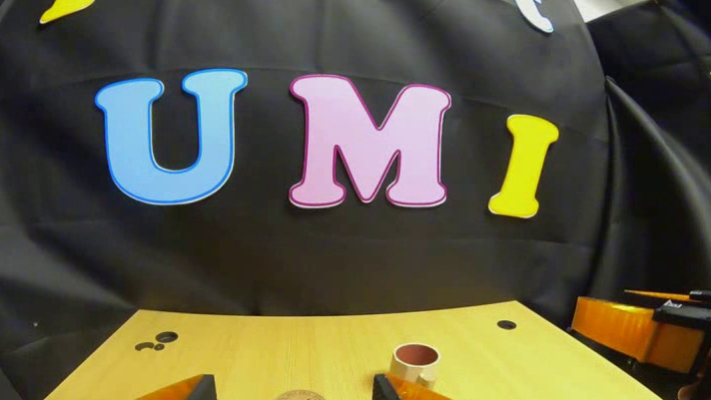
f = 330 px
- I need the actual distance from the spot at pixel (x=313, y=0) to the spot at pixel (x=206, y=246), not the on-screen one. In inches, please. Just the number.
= 26.6
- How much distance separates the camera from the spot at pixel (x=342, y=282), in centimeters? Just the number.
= 72.5
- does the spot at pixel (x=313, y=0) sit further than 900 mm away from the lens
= No.
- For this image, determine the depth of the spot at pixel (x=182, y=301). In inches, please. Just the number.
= 25.5
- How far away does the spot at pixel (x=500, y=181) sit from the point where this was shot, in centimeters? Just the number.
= 75.6
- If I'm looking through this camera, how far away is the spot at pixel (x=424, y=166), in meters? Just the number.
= 0.703
